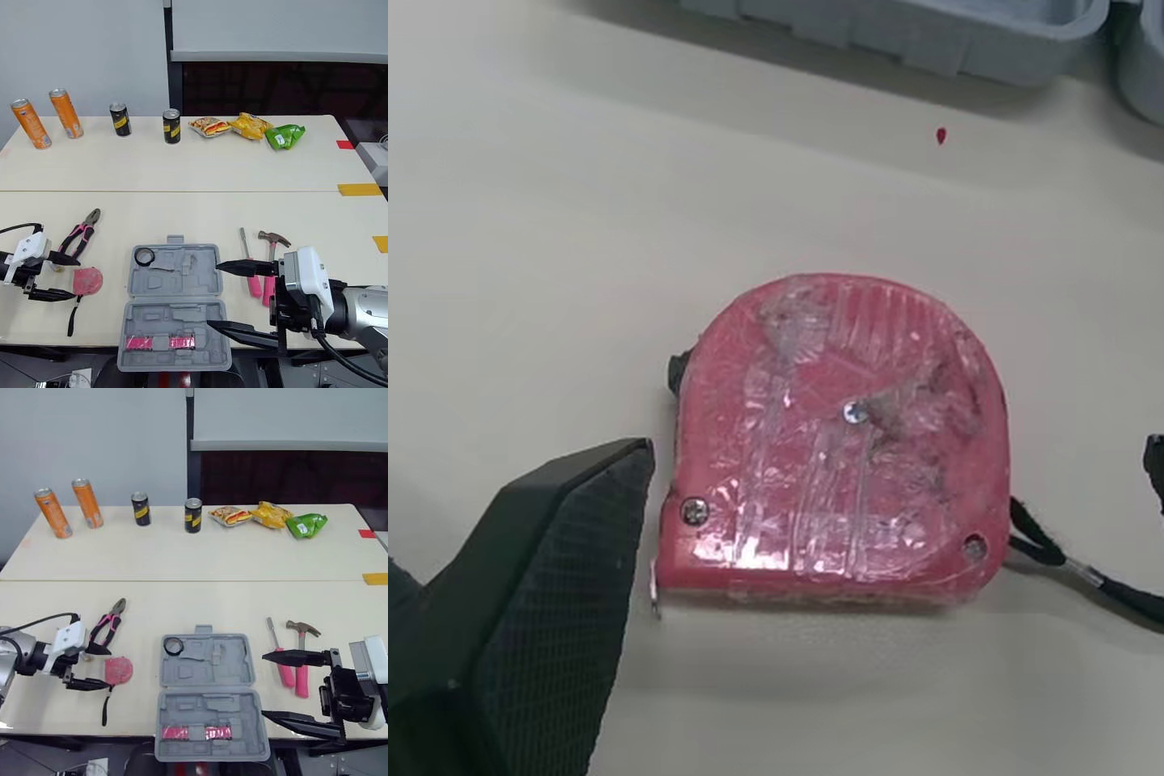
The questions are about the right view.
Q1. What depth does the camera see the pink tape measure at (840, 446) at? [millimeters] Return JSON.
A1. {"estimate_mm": 115}

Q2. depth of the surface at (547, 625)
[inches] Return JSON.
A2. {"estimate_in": 2.7}

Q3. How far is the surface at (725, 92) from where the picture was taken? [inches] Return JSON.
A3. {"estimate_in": 6.3}

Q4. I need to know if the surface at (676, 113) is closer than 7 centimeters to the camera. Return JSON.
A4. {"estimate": false}

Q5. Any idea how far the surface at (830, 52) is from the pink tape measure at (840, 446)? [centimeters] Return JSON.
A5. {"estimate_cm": 9.7}

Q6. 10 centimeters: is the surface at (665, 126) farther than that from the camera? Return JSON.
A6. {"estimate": true}

